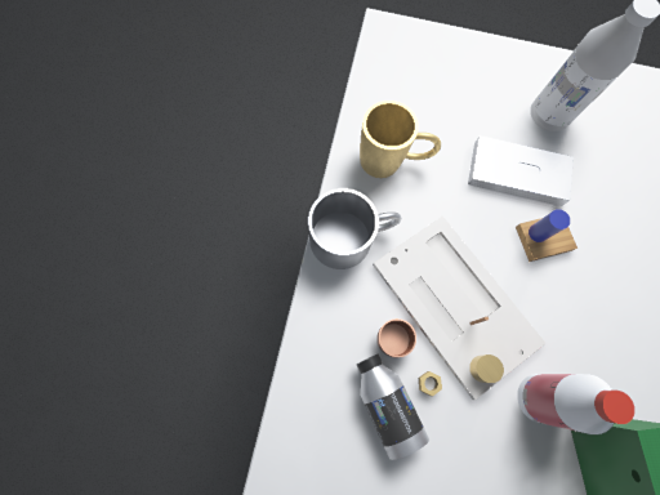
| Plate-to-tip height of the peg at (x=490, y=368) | 24 millimeters |
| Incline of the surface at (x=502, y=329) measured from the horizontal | 0 degrees |
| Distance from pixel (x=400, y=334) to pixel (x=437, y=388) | 79 millimeters |
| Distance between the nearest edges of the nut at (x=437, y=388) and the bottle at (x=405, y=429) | 21 millimeters |
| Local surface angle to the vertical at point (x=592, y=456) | 0 degrees |
